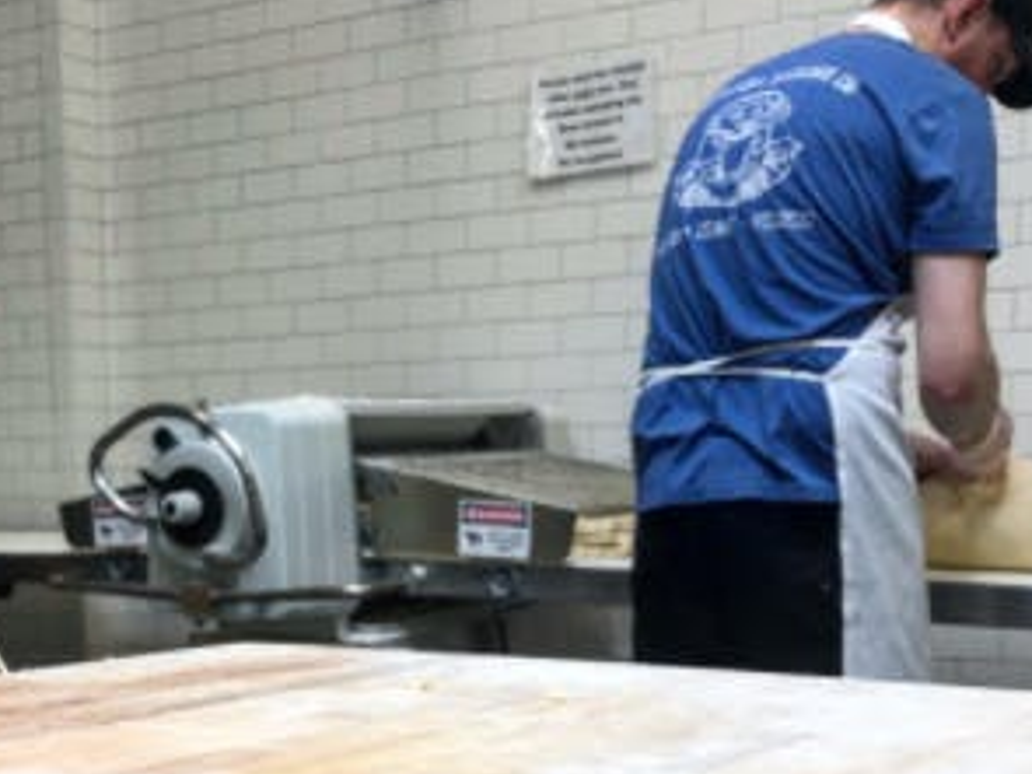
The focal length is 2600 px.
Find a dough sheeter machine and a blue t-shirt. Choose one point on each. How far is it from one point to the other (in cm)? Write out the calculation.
Dough sheeter machine: at (246, 523), depth ≈ 378.7 cm
Blue t-shirt: at (799, 253), depth ≈ 318.4 cm
Difference across the image ≈ 75.1 cm
Depth difference = 378.7 − 318.4 = 60.3 cm
Straight-line distance = √(difference across the image² + depth difference²) = √(75.1² + 60.3²) = 96.3 cm
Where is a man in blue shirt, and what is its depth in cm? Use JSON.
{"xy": [830, 316], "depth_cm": 318.3}
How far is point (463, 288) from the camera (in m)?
4.78
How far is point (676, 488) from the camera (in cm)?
330.2
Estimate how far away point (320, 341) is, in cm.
501.1
